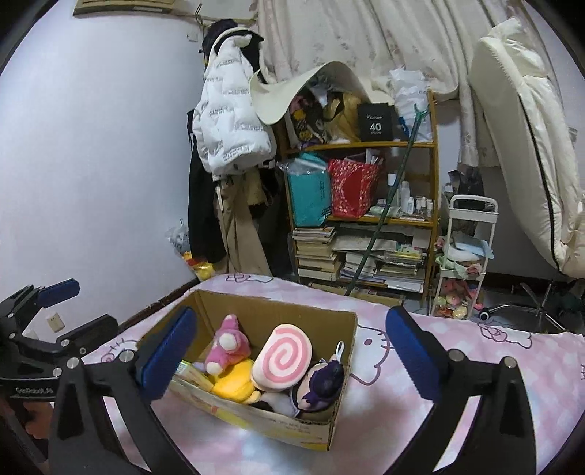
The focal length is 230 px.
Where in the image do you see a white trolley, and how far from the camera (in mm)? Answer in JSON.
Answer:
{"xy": [464, 263], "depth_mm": 652}

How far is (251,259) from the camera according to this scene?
1194mm

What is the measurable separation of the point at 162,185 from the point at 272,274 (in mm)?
793

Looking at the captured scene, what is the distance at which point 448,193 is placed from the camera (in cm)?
78.9

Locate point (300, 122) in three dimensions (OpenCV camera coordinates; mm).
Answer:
(40, -528, 896)

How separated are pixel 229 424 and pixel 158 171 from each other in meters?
1.228

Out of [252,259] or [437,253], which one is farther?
[252,259]

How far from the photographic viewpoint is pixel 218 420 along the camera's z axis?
0.221m

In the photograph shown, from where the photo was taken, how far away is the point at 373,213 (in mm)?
959

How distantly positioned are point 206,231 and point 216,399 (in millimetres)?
994

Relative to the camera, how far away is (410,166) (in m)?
0.967

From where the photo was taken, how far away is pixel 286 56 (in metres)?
0.963

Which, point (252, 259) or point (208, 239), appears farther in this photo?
point (252, 259)

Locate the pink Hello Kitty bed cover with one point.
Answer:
(475, 350)

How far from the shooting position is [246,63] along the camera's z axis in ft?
2.731

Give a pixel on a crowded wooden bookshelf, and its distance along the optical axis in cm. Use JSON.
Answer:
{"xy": [367, 219], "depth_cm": 93.8}

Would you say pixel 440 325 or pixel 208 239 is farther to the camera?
pixel 208 239

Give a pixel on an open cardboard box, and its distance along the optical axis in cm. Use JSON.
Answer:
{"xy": [277, 424], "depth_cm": 15.1}

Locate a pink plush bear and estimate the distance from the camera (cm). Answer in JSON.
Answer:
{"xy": [227, 345], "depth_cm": 23.7}

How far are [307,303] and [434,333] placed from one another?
268 mm

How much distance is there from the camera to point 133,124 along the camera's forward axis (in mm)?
862

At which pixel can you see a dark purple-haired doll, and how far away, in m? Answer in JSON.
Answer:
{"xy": [325, 380], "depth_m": 0.177}

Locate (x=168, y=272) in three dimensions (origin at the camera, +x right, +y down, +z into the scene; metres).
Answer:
(-0.722, 0.174, 1.181)
